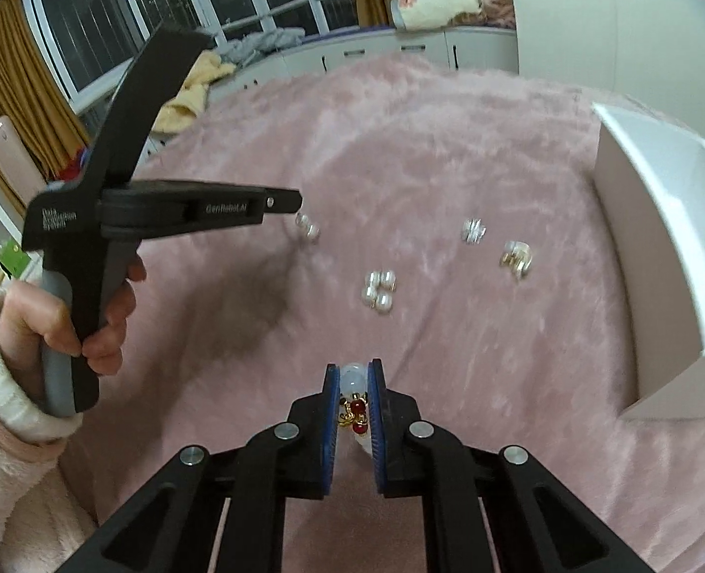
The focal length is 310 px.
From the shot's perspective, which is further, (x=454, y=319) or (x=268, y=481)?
(x=454, y=319)

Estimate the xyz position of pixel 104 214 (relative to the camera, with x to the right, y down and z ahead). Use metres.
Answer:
(-0.097, -0.029, 0.088)

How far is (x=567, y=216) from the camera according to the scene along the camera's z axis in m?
0.23

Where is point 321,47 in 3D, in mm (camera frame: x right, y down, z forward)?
(-189, -1431, 1409)

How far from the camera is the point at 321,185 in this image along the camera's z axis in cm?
31.0

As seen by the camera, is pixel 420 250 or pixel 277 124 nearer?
pixel 420 250

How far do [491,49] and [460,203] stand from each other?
1365 mm

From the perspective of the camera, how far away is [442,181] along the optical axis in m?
0.29

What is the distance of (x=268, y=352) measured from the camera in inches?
8.42

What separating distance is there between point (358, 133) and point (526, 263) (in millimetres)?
296

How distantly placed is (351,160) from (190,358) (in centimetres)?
26.9

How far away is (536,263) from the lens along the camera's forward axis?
8.48 inches

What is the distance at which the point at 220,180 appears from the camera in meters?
0.34

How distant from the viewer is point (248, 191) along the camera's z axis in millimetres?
134

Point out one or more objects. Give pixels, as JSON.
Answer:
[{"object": "white box", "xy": [664, 241]}, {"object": "pale bead bracelet", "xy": [354, 380]}]

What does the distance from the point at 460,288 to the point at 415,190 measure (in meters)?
0.12

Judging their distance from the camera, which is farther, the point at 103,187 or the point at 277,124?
the point at 277,124

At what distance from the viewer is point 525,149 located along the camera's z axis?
310 millimetres
